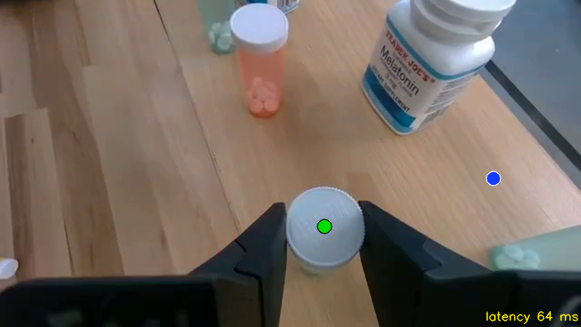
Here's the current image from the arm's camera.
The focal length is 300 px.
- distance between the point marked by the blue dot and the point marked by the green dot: 0.14 metres.
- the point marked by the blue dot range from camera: 0.18 metres.
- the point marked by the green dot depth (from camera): 0.09 metres.
